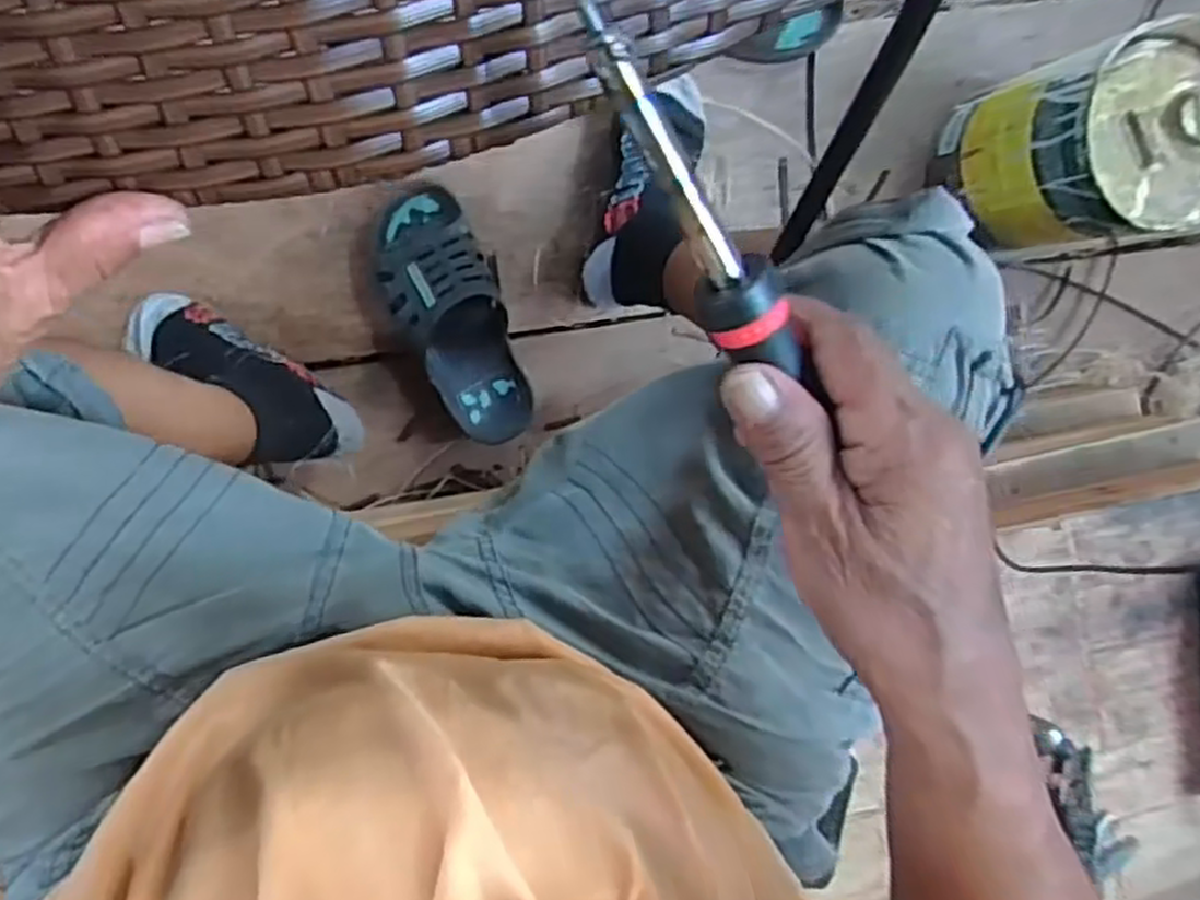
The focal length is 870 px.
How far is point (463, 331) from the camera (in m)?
0.759
